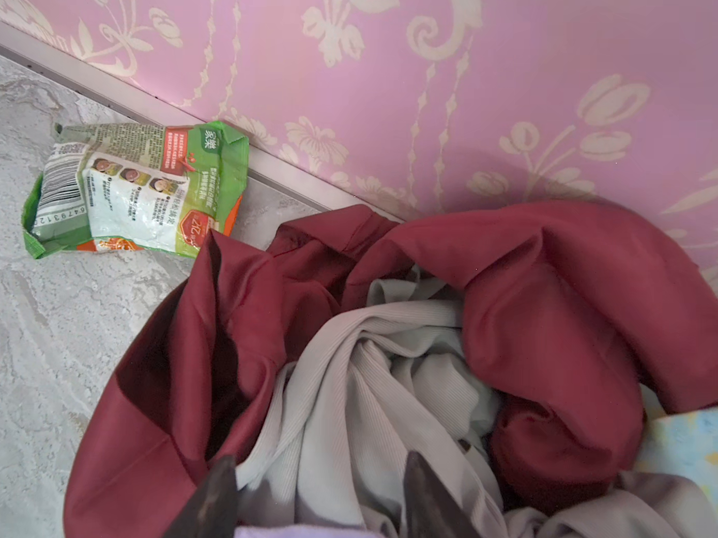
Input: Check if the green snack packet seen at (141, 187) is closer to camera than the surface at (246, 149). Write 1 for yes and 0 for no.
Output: 1
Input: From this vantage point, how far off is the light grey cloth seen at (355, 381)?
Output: It's about 14.9 centimeters away.
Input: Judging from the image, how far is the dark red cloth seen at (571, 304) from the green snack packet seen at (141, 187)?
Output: They're about 24.9 centimeters apart.
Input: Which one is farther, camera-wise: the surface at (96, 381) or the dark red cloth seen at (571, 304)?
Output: The surface at (96, 381), it's more distant.
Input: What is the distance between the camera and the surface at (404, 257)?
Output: Maybe 17.8 centimeters.
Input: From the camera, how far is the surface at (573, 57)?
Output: The camera is 15.6 centimeters from the surface at (573, 57).
